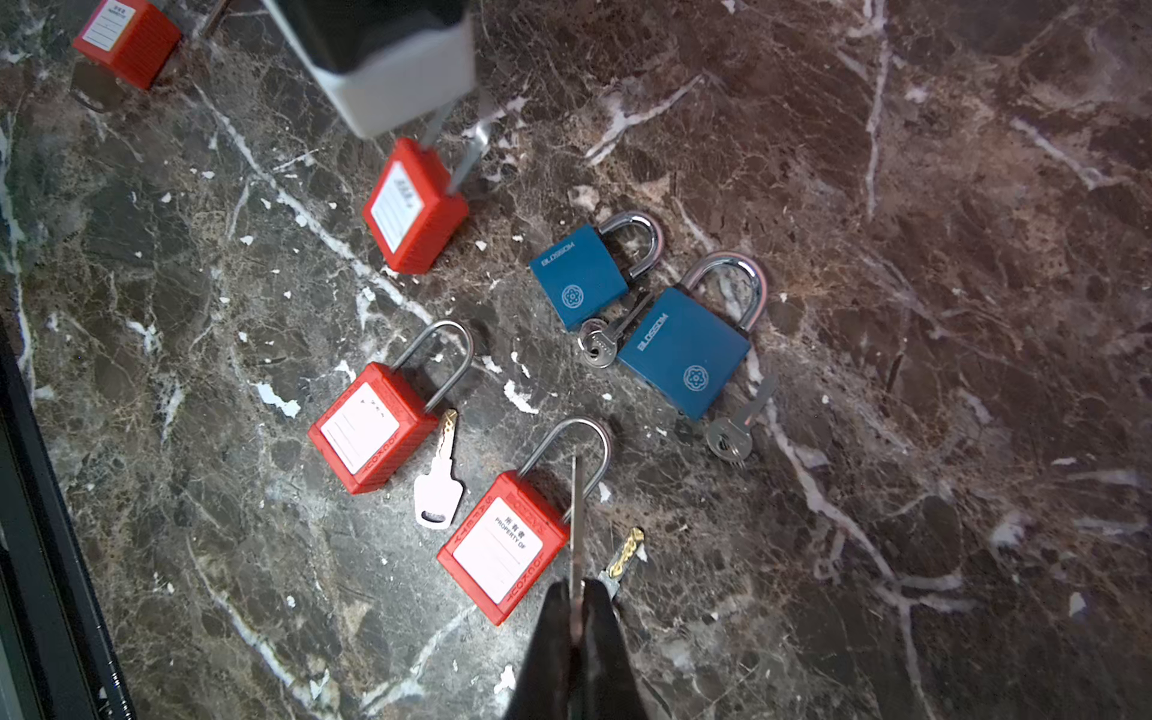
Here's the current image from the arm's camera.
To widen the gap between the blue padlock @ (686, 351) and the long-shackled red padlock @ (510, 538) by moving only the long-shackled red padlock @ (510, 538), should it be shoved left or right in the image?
left
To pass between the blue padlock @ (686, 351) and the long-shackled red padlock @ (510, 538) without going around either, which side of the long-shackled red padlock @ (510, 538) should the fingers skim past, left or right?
right
